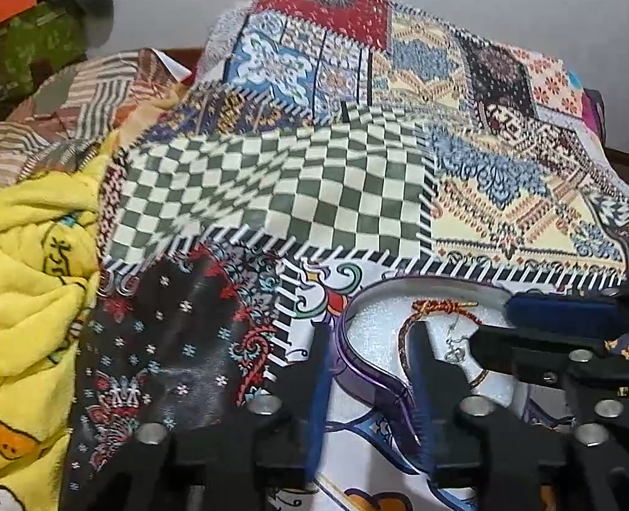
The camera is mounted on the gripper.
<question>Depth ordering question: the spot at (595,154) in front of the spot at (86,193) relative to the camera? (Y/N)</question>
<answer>N</answer>
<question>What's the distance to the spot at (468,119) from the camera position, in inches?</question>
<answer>20.5</answer>
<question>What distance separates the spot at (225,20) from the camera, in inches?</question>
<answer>21.0</answer>
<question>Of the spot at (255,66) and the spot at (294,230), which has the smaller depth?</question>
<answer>spot at (294,230)</answer>
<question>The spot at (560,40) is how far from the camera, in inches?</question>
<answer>44.4</answer>
